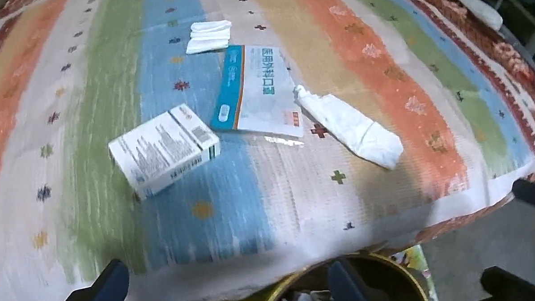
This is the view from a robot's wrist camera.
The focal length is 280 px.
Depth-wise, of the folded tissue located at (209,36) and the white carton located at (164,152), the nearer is the white carton.
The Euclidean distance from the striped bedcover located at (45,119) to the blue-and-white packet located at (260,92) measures 0.30 metres.
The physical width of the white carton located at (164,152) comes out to 0.10 metres.
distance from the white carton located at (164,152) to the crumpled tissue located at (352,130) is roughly 0.21 metres
